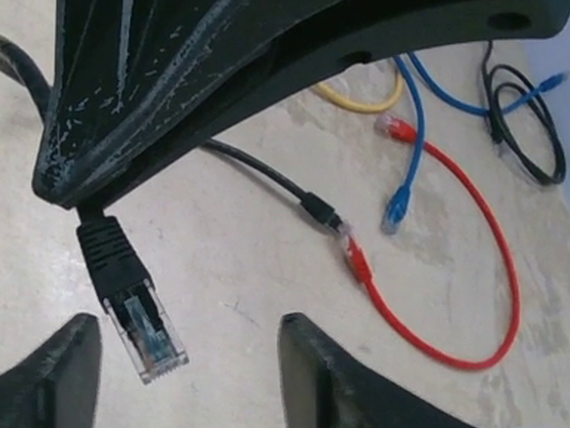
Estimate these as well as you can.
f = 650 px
Work out how far the spot at pixel <462, 396> is from the spot at pixel <311, 68>. (in cm) Number only.
38.2
Which of the two, the spot at pixel <193, 376> or the spot at pixel <462, 396>, is further from the camera?
spot at pixel <462, 396>
At what distance from the camera does the spot at pixel <234, 172> appear, in cm? Number only.
42.0
